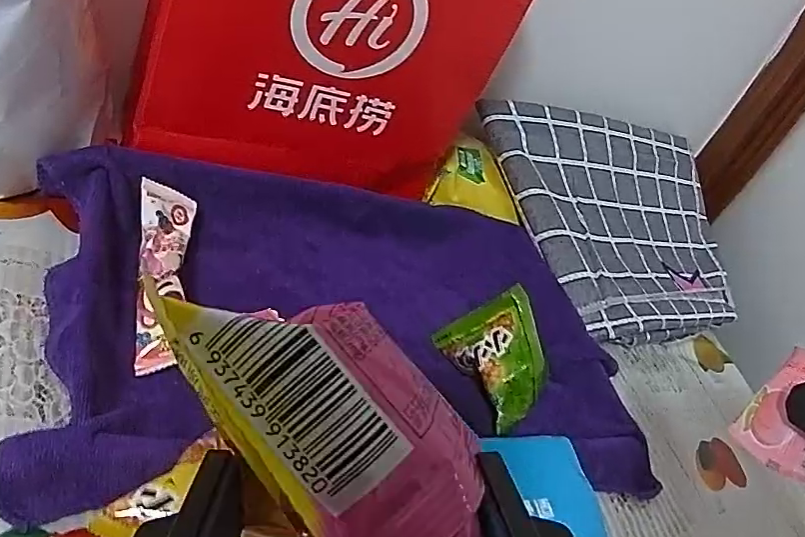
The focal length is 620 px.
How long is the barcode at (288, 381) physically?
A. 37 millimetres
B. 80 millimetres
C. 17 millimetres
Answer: A
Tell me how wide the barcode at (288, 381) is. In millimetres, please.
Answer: 17 millimetres
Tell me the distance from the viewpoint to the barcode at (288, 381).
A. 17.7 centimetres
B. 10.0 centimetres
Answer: B
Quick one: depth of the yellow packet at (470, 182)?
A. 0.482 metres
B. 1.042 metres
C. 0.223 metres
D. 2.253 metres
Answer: A
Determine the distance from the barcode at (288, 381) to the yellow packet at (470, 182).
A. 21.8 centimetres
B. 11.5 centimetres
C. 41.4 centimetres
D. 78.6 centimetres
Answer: C
